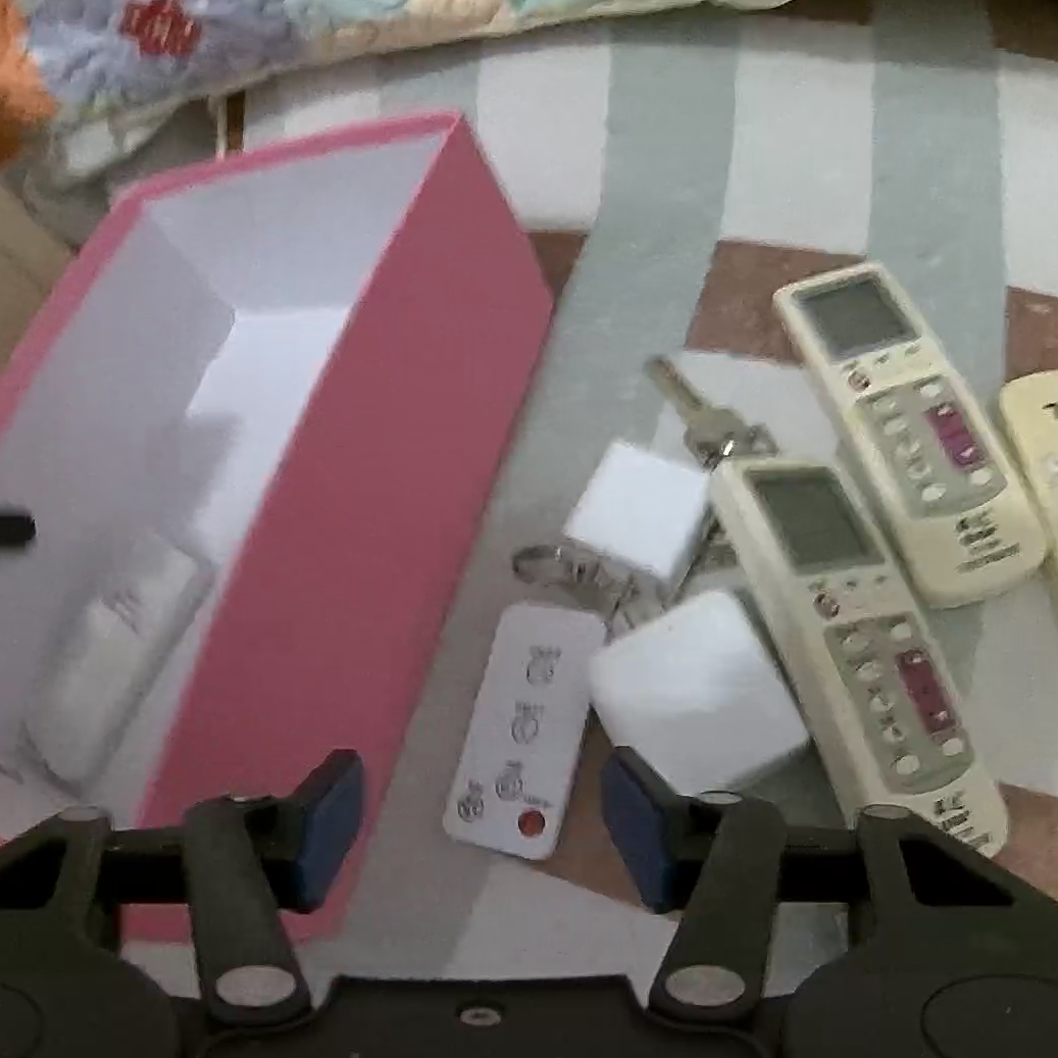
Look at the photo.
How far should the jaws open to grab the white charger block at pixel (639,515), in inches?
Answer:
Somewhere near 1.6 inches.
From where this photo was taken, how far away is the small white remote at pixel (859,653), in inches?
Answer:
Close to 7.7 inches.
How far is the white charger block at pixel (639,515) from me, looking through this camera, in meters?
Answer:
The white charger block at pixel (639,515) sits about 0.244 meters away.
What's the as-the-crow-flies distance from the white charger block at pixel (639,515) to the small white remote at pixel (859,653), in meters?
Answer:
I'd say 0.085 meters.
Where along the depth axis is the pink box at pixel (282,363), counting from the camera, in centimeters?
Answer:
Looks like 37.9 centimeters.
